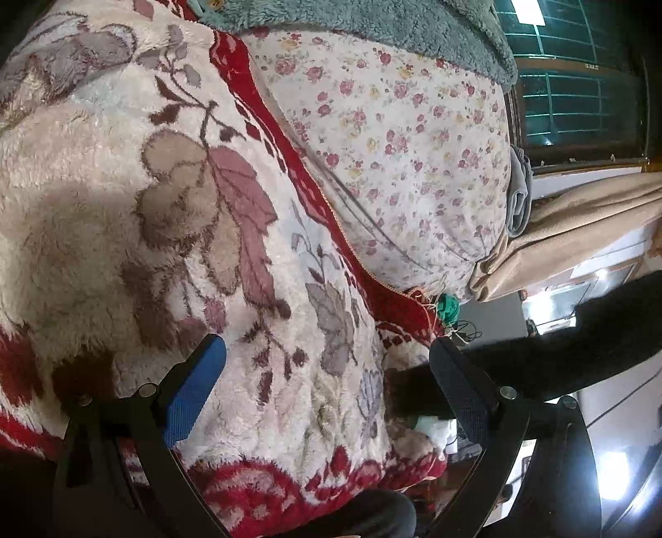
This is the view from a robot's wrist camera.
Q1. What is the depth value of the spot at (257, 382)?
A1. Depth: 0.158 m.

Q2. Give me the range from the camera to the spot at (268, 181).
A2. Its depth is about 0.240 m.

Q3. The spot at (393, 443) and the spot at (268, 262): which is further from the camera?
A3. The spot at (393, 443) is deeper.

